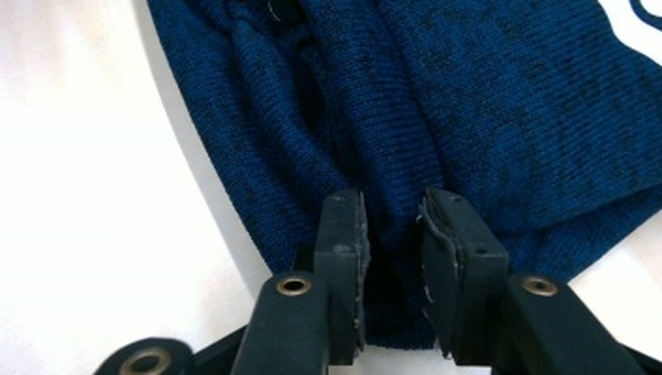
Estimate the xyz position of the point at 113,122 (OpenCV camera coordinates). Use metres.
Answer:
(-0.069, -0.020, 0.134)

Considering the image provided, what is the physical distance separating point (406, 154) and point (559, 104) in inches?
2.19

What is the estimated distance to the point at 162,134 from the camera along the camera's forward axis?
134 mm

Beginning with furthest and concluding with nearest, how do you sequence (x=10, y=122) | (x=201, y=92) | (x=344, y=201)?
(x=10, y=122) > (x=201, y=92) > (x=344, y=201)

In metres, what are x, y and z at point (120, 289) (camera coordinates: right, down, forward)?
(-0.058, 0.028, 0.115)

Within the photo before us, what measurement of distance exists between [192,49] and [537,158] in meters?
0.102

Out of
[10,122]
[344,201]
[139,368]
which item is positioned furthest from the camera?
[10,122]

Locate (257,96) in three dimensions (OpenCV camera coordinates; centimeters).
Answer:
(-1.8, -2.3, 10.5)

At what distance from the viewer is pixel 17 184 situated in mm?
123

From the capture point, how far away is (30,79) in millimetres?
136

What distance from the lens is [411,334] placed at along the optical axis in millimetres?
94

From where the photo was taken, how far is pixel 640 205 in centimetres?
11.4

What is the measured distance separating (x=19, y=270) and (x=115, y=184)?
1.29 inches

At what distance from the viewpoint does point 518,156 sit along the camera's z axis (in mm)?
112

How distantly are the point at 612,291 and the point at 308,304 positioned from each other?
0.393 ft

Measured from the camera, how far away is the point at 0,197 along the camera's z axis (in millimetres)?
121

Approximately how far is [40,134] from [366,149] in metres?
0.103

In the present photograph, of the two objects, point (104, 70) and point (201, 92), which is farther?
point (104, 70)

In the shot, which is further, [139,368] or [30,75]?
[30,75]

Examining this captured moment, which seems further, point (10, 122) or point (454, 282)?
point (10, 122)

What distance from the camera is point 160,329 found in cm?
11.2

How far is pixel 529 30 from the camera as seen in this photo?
0.122 meters

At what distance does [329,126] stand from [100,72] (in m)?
0.085
